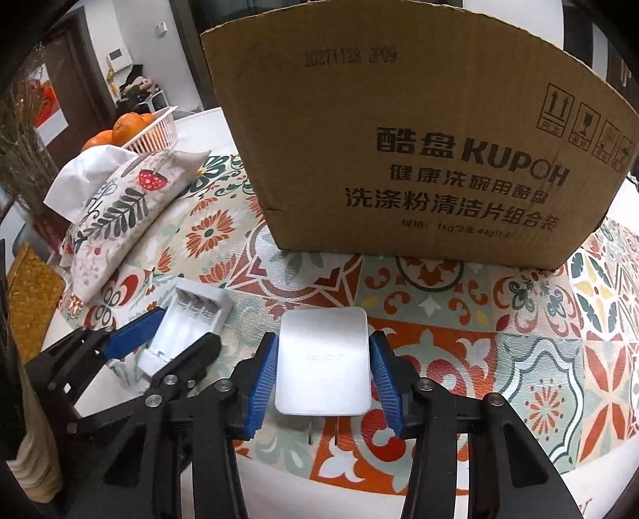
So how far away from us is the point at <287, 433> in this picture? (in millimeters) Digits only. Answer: 109
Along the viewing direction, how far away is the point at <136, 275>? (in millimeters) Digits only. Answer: 189
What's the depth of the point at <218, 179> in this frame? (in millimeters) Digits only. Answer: 254
